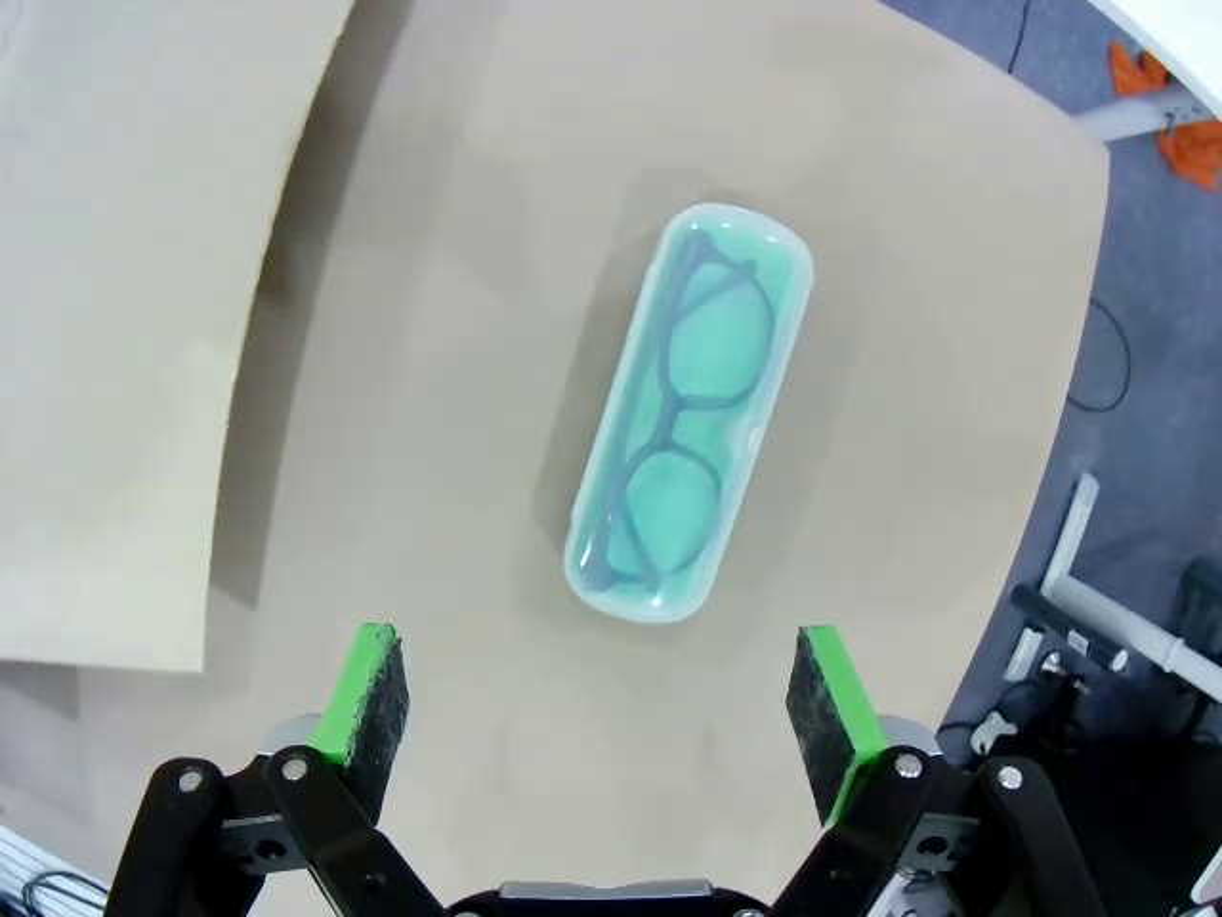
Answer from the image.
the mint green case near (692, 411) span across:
6.3 cm
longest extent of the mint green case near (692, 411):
17.1 cm
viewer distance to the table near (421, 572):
30.0 cm
